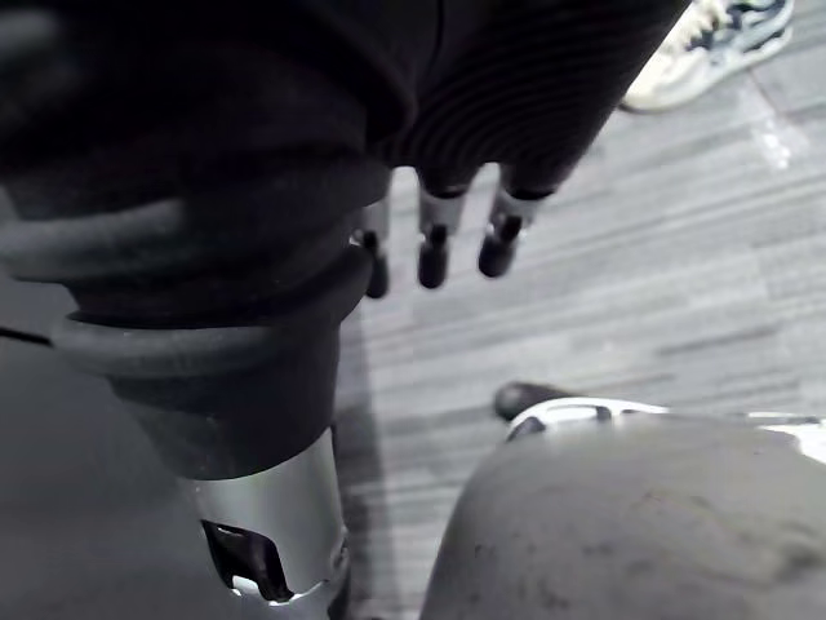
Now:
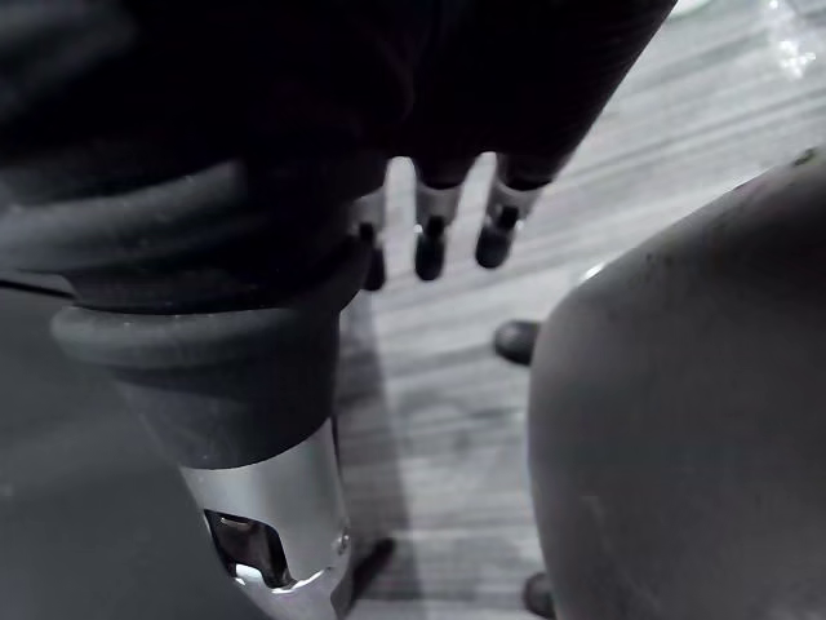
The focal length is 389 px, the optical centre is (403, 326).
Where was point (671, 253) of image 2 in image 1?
moved
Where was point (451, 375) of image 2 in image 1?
[449, 435]
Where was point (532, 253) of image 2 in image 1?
[533, 315]
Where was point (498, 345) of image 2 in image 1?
[499, 406]
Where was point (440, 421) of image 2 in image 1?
[437, 485]
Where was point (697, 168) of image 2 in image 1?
[690, 245]
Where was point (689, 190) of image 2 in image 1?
[684, 265]
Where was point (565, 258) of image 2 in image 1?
[566, 323]
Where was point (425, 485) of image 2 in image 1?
[418, 555]
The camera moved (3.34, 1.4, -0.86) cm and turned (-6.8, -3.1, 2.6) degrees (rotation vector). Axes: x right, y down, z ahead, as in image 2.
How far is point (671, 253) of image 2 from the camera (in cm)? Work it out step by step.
Match in image 1: it moved, so can't triangulate
Depth by eye ≈ 13.7 cm
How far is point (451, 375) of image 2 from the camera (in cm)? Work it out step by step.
Match in image 1: (449, 435)
Lens distortion: small
With the camera's turn undone = (449, 435) rotated by (6.8, 3.1, -2.6) degrees = (473, 385)
Parallax in x = 473 - 451 = 22 px
Pixels from centre = 473 - 403 = 70 px
Depth = (focal length · move right - pixels from centre · move ahead) / parallax = (389 · 3.34 - 70 · (-0.86)) / 22 = (1299.26 - (-60.2)) / 22 = 1359.46 / 22 = 61.8 cm
